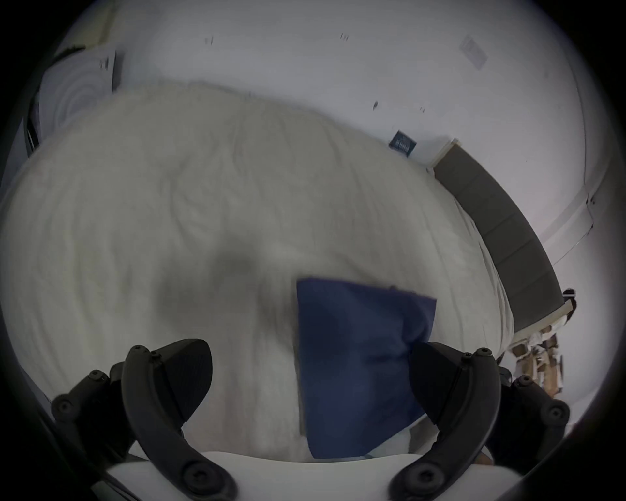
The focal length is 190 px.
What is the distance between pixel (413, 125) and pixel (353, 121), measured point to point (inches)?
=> Roughly 15.5 inches.
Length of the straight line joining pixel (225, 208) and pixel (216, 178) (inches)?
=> Roughly 2.5 inches.
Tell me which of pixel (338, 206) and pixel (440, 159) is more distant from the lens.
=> Pixel (440, 159).
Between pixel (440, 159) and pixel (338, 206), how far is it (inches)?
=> Roughly 46.1 inches.
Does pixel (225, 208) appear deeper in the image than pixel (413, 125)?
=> No.
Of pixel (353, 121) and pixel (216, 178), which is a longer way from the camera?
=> Pixel (353, 121).
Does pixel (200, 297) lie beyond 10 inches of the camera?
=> No.
